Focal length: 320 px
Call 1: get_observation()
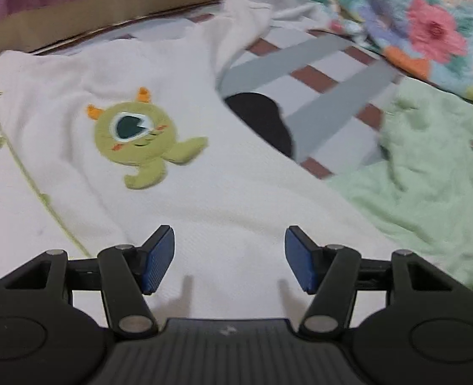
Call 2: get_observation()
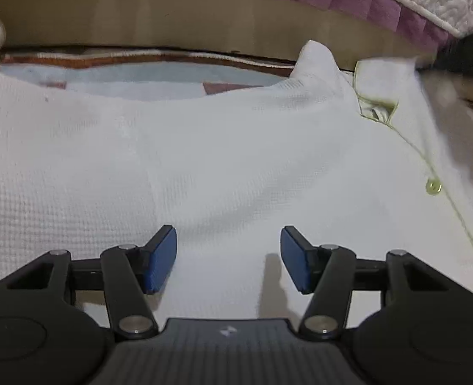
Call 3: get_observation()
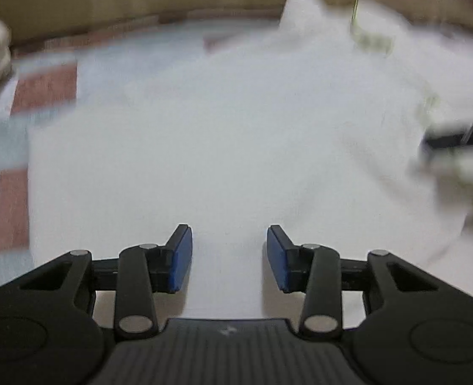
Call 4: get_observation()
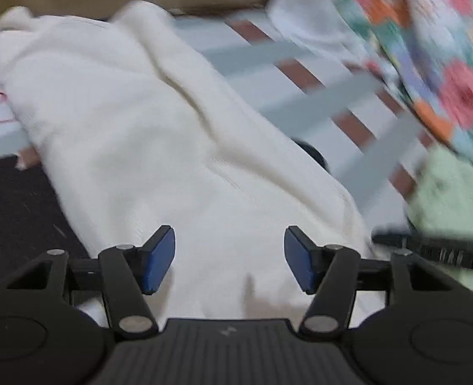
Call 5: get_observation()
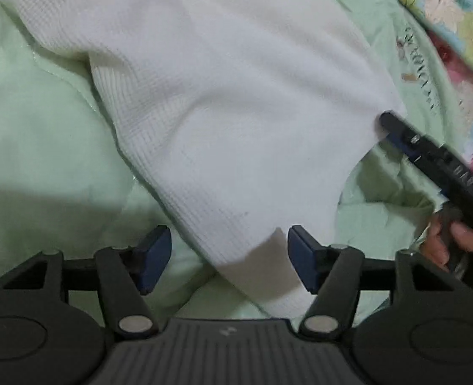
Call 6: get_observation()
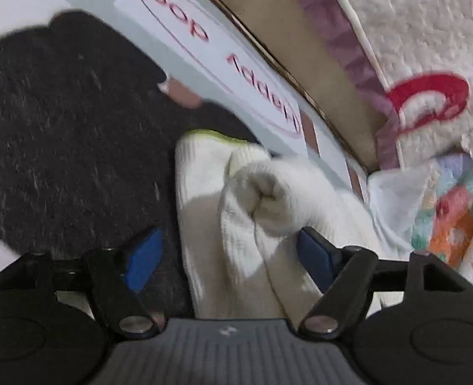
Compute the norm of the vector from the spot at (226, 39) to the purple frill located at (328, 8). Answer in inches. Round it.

6 inches

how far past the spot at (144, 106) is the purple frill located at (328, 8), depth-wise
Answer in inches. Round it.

6 inches

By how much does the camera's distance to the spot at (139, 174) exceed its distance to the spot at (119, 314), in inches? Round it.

4 inches

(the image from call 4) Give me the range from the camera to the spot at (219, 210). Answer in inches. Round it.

11 inches

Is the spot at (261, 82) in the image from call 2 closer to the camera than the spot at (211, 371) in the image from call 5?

no

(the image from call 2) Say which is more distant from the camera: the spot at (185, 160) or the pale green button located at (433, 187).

the pale green button located at (433, 187)

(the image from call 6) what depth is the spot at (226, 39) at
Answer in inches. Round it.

13 inches

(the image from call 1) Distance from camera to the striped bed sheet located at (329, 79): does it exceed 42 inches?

no

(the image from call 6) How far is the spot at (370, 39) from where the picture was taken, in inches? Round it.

15 inches

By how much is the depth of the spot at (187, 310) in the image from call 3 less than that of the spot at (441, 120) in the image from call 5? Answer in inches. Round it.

13 inches

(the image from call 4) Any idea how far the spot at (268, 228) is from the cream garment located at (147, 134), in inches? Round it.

6 inches

